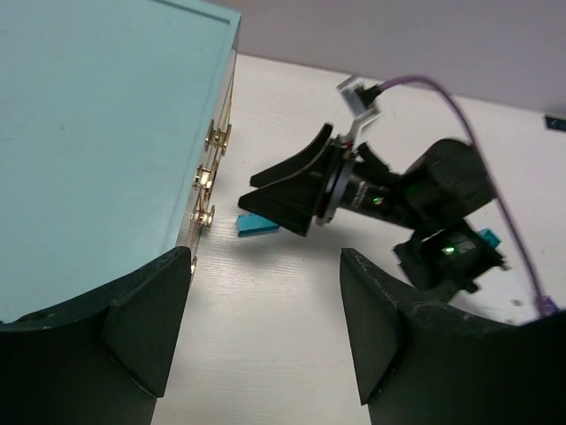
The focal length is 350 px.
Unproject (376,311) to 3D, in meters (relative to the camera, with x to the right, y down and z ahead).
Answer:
(0.027, 0.026, 0.093)

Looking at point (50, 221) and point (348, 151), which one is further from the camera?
point (348, 151)

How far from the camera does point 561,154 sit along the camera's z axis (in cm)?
68.3

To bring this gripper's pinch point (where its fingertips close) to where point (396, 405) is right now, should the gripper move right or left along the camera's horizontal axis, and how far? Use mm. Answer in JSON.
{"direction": "right", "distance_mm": 33}

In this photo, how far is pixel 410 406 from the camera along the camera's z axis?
0.241 feet

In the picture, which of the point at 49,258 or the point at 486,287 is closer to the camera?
the point at 49,258

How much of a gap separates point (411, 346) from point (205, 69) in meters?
0.31

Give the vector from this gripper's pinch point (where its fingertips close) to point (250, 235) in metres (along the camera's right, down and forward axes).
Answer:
(-0.033, 0.013, 0.374)

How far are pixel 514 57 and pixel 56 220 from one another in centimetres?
69.0

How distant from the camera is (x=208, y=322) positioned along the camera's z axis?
0.48 metres

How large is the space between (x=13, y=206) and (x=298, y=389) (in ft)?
1.32

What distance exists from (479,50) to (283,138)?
348 mm

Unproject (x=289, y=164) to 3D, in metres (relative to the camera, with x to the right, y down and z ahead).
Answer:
(0.016, -0.063, 0.424)

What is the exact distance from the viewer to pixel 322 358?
49.6 cm

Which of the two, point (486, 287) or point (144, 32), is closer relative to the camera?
point (144, 32)

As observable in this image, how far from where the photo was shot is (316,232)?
54.4 cm

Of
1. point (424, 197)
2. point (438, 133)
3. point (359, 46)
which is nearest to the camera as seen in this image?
point (424, 197)

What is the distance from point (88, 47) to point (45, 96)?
0.190 feet

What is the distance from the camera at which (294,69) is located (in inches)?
24.27

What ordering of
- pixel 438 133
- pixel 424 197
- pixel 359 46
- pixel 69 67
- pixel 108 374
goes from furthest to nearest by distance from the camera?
1. pixel 438 133
2. pixel 359 46
3. pixel 424 197
4. pixel 69 67
5. pixel 108 374

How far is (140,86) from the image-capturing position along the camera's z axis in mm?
300

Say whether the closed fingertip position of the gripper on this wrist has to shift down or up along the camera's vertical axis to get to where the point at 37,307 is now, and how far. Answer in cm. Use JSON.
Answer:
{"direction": "down", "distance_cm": 4.8}

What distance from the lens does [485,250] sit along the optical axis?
0.35 metres

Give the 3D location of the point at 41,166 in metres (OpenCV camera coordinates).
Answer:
(-0.183, -0.038, 0.268)

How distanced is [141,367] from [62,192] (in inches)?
8.67

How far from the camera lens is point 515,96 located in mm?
661

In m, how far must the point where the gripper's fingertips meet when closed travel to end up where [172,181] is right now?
0.16
